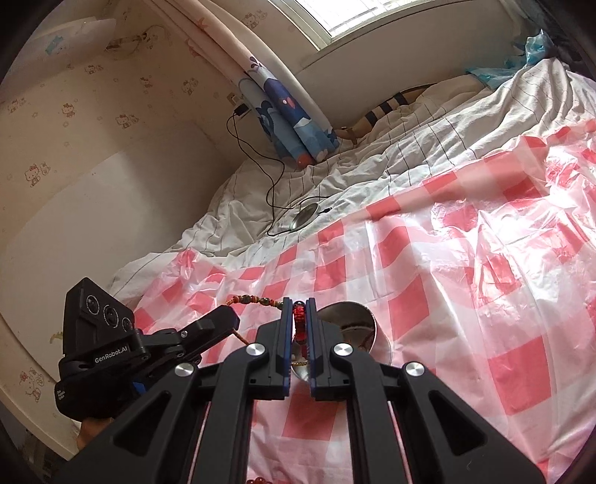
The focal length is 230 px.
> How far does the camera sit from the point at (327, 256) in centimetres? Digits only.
39.6
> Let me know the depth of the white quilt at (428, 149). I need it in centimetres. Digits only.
46.2
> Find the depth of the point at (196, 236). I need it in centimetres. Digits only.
66.0
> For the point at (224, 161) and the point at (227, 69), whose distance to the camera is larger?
point at (224, 161)
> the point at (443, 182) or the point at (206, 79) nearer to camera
point at (443, 182)
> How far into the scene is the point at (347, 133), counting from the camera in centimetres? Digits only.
79.7
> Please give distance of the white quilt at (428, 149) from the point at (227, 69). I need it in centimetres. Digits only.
77.6
